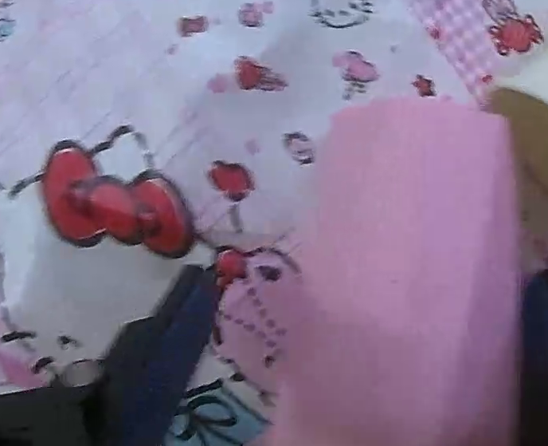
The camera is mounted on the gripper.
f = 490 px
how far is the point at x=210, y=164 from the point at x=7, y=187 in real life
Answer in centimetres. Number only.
7.7
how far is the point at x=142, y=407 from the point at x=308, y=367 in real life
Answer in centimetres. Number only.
3.7
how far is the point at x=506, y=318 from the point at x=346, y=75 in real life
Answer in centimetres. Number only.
8.2
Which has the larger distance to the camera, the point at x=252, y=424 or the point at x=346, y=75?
point at x=252, y=424
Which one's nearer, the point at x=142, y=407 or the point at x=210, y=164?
point at x=142, y=407
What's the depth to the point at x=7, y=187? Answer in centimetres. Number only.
15.6
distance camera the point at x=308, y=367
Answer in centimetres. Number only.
10.3
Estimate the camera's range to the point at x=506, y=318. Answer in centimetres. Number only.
9.4
